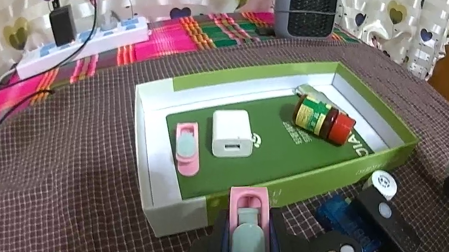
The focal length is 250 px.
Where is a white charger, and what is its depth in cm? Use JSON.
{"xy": [231, 131], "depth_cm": 20.6}
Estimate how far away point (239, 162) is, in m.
0.210
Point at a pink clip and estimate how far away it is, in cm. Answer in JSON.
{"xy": [188, 165], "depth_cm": 19.6}
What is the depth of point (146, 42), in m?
0.379
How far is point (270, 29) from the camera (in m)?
0.440
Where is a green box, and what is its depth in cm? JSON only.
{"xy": [165, 101], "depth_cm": 24.7}
